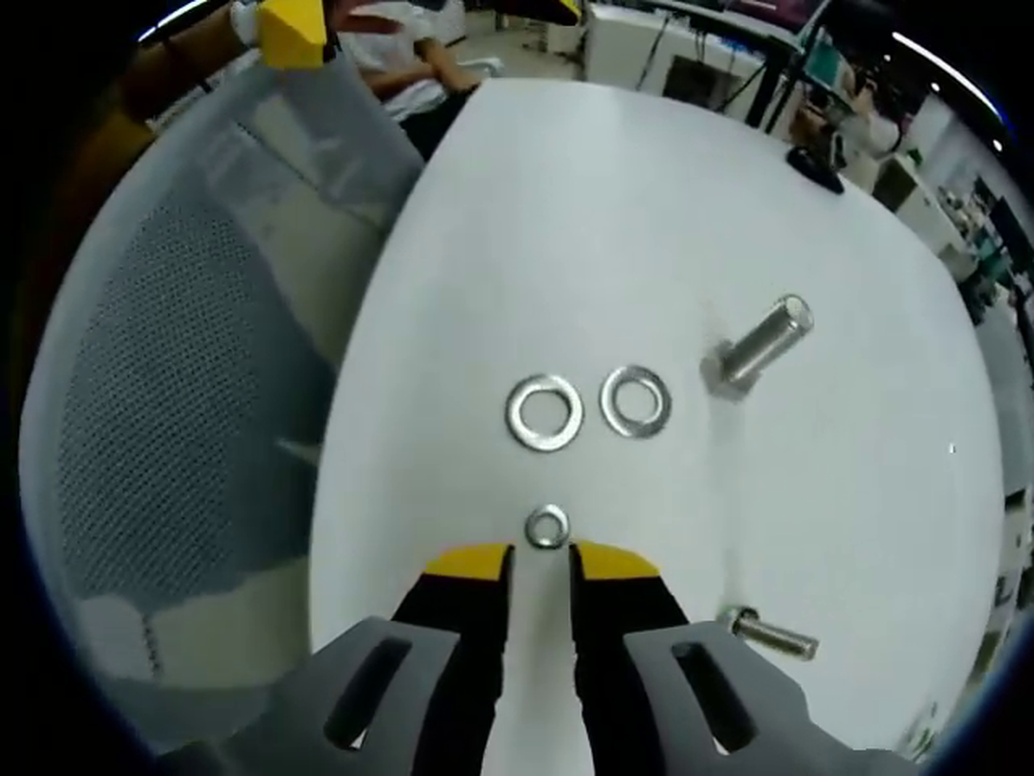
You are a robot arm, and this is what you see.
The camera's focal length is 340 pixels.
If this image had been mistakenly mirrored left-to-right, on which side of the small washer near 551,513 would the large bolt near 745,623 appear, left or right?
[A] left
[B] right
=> [A]
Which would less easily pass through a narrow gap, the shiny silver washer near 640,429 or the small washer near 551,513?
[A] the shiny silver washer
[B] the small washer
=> [A]
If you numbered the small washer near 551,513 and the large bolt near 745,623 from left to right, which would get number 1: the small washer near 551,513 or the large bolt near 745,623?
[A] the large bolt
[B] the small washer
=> [B]
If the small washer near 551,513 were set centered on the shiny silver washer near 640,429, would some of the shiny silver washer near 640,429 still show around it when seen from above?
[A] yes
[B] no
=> [A]
